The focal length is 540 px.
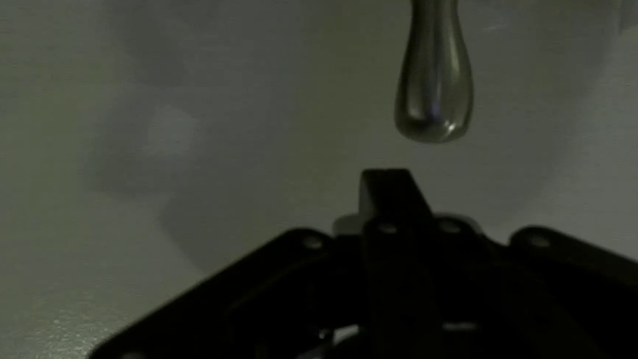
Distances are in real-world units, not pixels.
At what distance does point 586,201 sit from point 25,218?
0.347 meters

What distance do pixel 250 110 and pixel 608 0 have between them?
24.2 cm

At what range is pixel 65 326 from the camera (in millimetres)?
291

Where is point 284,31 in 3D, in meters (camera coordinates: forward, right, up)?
(0.304, -0.020, 0.085)

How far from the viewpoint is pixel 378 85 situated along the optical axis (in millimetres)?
322

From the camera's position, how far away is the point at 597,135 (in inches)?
14.45

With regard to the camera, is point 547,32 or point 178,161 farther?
point 547,32

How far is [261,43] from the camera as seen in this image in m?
0.302

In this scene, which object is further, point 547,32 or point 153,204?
point 547,32

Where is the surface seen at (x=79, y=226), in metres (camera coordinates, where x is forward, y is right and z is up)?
(0.287, -0.130, -0.025)

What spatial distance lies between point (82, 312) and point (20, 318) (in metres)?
0.031

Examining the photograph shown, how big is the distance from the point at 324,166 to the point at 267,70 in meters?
0.066

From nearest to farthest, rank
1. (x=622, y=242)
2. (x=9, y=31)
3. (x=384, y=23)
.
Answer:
(x=9, y=31) < (x=384, y=23) < (x=622, y=242)

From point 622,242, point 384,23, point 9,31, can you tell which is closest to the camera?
point 9,31

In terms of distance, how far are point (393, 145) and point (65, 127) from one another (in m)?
0.188

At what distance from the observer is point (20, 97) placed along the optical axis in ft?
0.894

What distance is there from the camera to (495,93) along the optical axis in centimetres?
34.5

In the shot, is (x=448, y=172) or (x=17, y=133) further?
(x=448, y=172)

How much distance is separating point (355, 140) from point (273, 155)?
5.0cm

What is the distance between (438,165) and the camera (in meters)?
0.342

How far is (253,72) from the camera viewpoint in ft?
0.994

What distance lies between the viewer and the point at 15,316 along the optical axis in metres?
0.281

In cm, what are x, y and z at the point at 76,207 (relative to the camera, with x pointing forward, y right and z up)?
(28.6, -13.1, -1.5)
